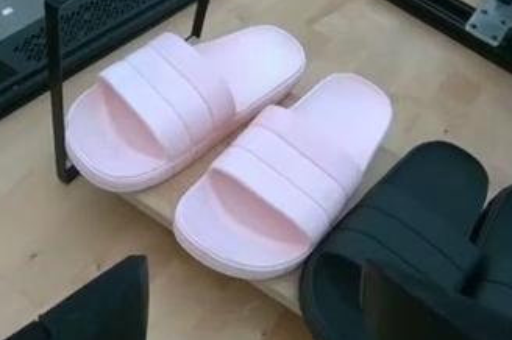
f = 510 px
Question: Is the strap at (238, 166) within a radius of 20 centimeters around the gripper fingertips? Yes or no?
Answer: no

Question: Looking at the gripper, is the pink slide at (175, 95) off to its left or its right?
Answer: left

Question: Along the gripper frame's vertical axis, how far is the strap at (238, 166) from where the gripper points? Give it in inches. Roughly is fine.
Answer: 2 inches down

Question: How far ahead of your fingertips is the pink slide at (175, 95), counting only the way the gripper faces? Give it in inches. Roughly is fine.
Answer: around 11 inches

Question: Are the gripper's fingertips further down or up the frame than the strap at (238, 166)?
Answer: down

